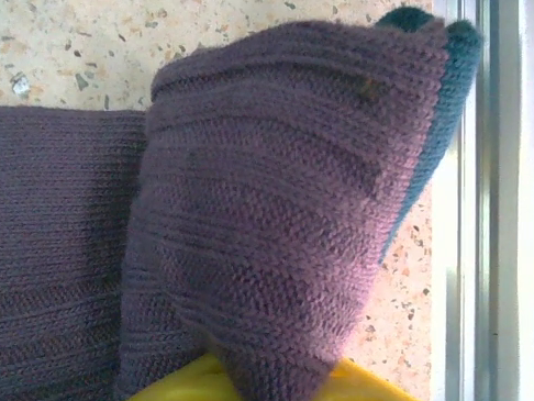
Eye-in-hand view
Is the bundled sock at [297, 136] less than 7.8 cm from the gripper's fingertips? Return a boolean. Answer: true
